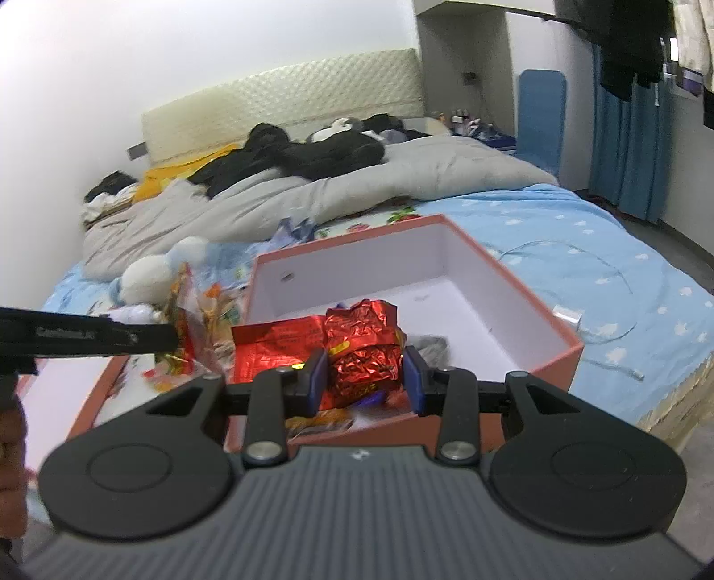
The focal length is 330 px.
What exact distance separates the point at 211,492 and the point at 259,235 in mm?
768

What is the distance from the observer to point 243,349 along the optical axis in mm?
165

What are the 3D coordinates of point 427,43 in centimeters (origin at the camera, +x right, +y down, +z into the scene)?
(40.7, -147.1, 167.0)

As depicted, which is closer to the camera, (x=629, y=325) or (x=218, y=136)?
(x=629, y=325)

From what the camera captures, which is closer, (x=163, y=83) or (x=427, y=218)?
(x=427, y=218)

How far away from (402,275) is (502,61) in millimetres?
1710

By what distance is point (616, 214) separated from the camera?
1.721 m

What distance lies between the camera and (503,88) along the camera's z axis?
1.583m

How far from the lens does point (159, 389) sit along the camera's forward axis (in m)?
0.422

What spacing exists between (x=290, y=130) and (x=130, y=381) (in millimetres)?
1751

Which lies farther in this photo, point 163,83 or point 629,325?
point 163,83

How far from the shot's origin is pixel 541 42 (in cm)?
133.2

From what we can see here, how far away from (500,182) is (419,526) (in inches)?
35.80

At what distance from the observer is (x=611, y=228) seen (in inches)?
24.31

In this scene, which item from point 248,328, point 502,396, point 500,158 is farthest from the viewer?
point 500,158

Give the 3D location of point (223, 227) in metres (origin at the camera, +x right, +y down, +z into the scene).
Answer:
(-0.333, -0.122, 0.745)

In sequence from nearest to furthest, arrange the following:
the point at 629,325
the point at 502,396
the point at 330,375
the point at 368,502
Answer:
the point at 368,502
the point at 502,396
the point at 330,375
the point at 629,325

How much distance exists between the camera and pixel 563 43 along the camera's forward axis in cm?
133.4

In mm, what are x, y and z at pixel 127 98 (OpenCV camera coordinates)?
(-1565, -1202, 1551)

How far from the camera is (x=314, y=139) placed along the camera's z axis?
1546 millimetres

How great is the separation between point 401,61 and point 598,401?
6.701 ft

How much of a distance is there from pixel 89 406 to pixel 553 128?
192.9 cm

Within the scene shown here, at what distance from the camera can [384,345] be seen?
0.476 ft
